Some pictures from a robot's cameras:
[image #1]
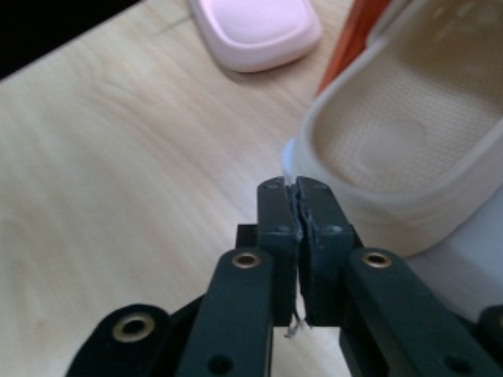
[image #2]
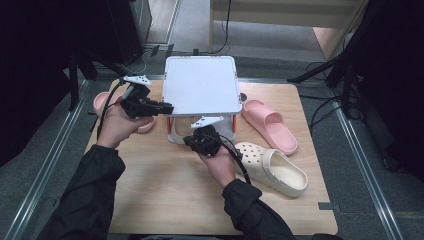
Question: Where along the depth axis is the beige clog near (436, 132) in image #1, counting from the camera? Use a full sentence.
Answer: The beige clog near (436, 132) in image #1 is at a depth of 16.0 centimetres.

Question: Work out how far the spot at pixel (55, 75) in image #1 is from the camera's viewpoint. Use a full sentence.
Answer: Looking through the camera, the spot at pixel (55, 75) in image #1 is about 32.9 centimetres away.

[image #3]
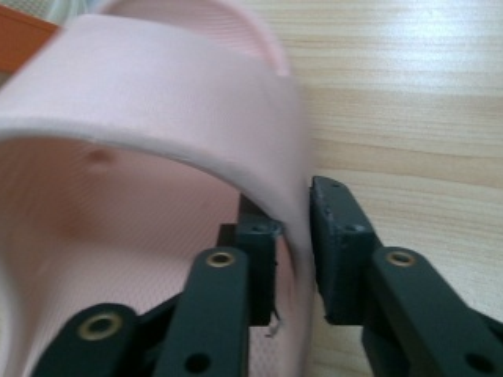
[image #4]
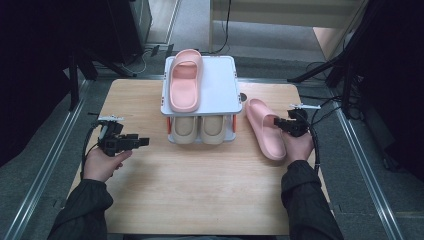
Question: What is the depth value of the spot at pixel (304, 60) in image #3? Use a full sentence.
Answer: The estimated depth of the spot at pixel (304, 60) in image #3 from the camera is 18.8 centimetres.

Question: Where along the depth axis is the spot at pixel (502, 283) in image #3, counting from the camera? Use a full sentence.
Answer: The depth of the spot at pixel (502, 283) in image #3 is 11.7 centimetres.

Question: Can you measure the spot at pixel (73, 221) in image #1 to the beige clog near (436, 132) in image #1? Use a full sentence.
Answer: Measured in 3D, the distance from the spot at pixel (73, 221) in image #1 to the beige clog near (436, 132) in image #1 is 22.4 centimetres.

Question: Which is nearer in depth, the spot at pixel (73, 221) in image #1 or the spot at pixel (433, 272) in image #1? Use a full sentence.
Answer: Checking the spot at pixel (73, 221) in image #1 against the spot at pixel (433, 272) in image #1, the one with less depth is the spot at pixel (433, 272) in image #1.

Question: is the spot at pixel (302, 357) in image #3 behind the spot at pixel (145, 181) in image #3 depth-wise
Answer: No.

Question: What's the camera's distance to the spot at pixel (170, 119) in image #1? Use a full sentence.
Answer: The camera is separated from the spot at pixel (170, 119) in image #1 by 26.4 centimetres.

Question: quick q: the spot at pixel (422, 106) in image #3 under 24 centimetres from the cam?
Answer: Yes.

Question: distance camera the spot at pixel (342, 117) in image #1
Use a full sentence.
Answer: Along the camera's viewing axis, the spot at pixel (342, 117) in image #1 is 16.3 centimetres out.

